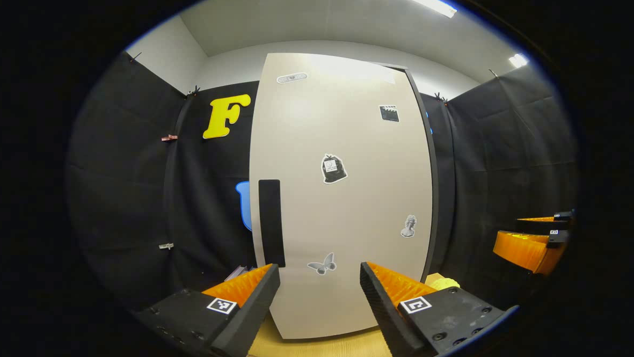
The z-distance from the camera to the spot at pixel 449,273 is 77.6 cm.
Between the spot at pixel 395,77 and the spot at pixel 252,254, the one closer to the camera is the spot at pixel 395,77.
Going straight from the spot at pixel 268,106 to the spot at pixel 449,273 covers 149.5 cm.
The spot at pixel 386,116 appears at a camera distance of 32.6 cm.
